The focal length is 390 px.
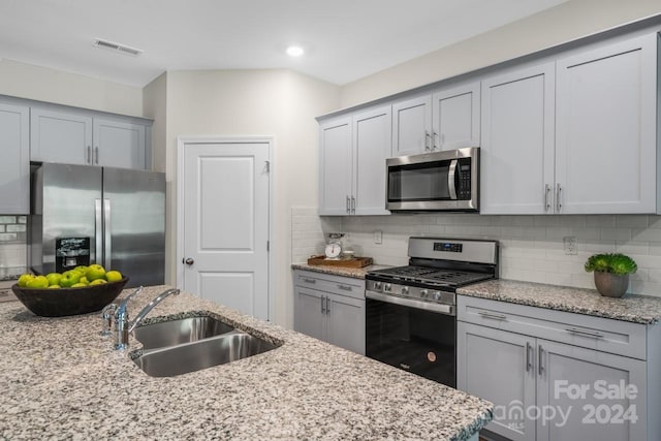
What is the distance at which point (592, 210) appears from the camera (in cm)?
216

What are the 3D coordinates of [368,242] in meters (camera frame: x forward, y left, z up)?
(3.85, -0.37, -0.21)

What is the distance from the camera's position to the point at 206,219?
3.65 metres

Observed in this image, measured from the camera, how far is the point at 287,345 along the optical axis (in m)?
1.30

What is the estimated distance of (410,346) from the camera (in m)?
2.69

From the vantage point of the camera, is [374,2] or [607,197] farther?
[374,2]

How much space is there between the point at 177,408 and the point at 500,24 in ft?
10.2

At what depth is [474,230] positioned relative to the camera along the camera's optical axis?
3.02m

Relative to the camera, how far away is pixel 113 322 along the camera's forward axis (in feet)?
4.18

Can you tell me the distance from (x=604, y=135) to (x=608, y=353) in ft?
3.69

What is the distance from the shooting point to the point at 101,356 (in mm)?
1165

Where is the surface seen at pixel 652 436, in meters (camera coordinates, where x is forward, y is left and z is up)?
(1.80, -1.47, -0.99)

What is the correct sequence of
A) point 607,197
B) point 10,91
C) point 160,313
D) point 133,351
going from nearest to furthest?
point 133,351
point 160,313
point 607,197
point 10,91

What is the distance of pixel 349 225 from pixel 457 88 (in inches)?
68.6

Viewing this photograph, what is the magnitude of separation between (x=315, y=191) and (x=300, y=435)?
3247mm

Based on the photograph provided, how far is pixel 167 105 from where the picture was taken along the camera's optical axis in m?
3.65

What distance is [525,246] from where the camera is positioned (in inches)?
107

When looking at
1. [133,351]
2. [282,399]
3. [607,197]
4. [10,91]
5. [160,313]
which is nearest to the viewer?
[282,399]

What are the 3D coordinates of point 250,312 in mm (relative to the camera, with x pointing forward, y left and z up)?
(3633, 737, -846)

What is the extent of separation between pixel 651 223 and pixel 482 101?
1200 millimetres

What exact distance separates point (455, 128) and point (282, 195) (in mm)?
1664

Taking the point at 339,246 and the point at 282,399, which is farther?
the point at 339,246

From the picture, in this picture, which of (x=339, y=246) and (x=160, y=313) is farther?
(x=339, y=246)
